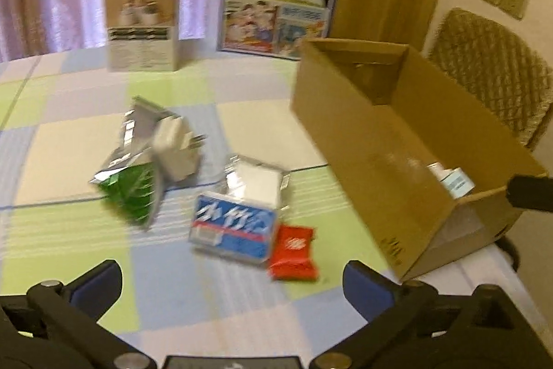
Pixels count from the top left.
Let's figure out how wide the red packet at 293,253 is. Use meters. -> ~0.040 m.
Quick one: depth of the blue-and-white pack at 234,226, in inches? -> ~12.8 in.
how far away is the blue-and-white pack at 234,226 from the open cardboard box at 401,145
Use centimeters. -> ~17.9 cm.
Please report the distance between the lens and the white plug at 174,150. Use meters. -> ~0.383 m.
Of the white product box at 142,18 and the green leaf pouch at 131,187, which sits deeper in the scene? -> The white product box.
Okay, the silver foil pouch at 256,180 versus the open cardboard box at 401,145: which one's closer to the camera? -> The open cardboard box.
